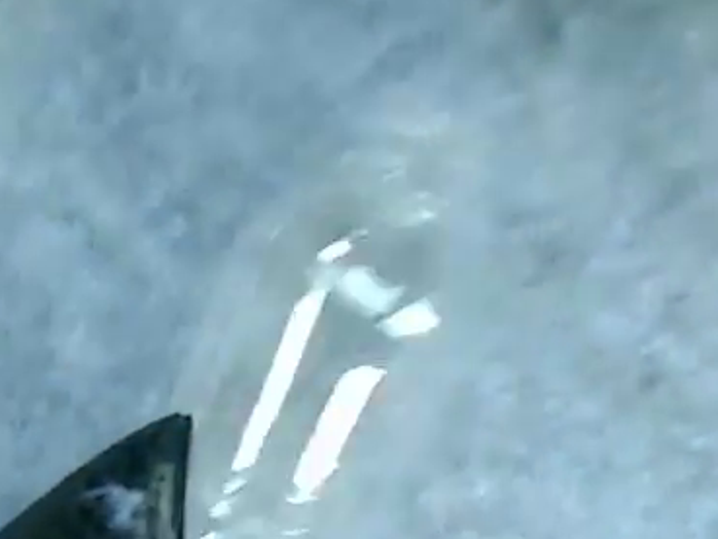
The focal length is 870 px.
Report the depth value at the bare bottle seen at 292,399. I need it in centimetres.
16.9

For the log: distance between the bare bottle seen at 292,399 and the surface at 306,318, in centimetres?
1.8

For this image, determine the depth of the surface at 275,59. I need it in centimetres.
14.1

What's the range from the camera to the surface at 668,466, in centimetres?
17.8

